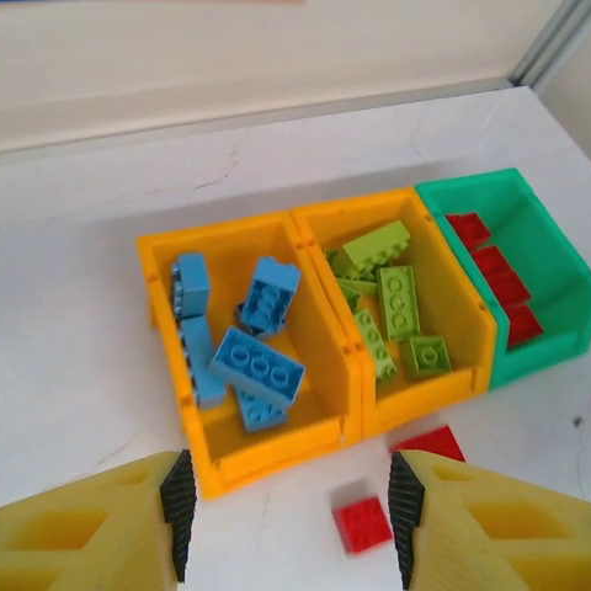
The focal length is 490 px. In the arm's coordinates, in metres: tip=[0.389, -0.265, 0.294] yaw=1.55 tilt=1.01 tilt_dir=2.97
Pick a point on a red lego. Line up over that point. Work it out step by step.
Red lego: pixel (362, 523)
Going straight down, the gripper lands at: (199, 552)
Offset right in the image: about 0.111 m
Offset up in the image: about 0.017 m
Image right, in the arm's axes = (cos(yaw), sin(yaw)) = (cos(1.55), sin(1.55)) = (0.021, 1.000)
Image up, in the arm's axes = (-sin(yaw), cos(yaw)) = (-1.000, 0.021)
Move = offset right * image right + offset up * image up = 0.111 * (0.021, 1.000) + 0.017 * (-1.000, 0.021) = (-0.015, 0.111) m
New position = tip + move = (0.389, -0.265) + (-0.015, 0.111) = (0.374, -0.154) m
Distance to move = sqrt((-0.015)^2 + 0.111^2) = 0.112 m
Already lined up (within 0.02 m)? 0.112 >= 0.02, so no
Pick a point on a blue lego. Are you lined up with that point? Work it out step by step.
Blue lego: pixel (248, 363)
Going straight down, the gripper lands at: (199, 552)
Offset right in the image: about 0.022 m
Offset up in the image: about 0.117 m
Image right, in the arm's axes = (cos(yaw), sin(yaw)) = (cos(1.55), sin(1.55)) = (0.021, 1.000)
Image up, in the arm's axes = (-sin(yaw), cos(yaw)) = (-1.000, 0.021)
Move = offset right * image right + offset up * image up = 0.022 * (0.021, 1.000) + 0.117 * (-1.000, 0.021) = (-0.117, 0.024) m
New position = tip + move = (0.389, -0.265) + (-0.117, 0.024) = (0.272, -0.241) m
Distance to move = sqrt((-0.117)^2 + 0.024^2) = 0.119 m
Lined up (within 0.02 m)? 0.119 >= 0.02, so no
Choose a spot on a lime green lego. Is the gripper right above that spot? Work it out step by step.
Lime green lego: pixel (384, 366)
Going straight down, the gripper lands at: (199, 552)
Offset right in the image: about 0.139 m
Offset up in the image: about 0.137 m
Image right, in the arm's axes = (cos(yaw), sin(yaw)) = (cos(1.55), sin(1.55)) = (0.021, 1.000)
Image up, in the arm's axes = (-sin(yaw), cos(yaw)) = (-1.000, 0.021)
Move = offset right * image right + offset up * image up = 0.139 * (0.021, 1.000) + 0.137 * (-1.000, 0.021) = (-0.134, 0.142) m
New position = tip + move = (0.389, -0.265) + (-0.134, 0.142) = (0.255, -0.123) m
Distance to move = sqrt((-0.134)^2 + 0.142^2) = 0.195 m
Lined up (within 0.02 m)? 0.195 >= 0.02, so no
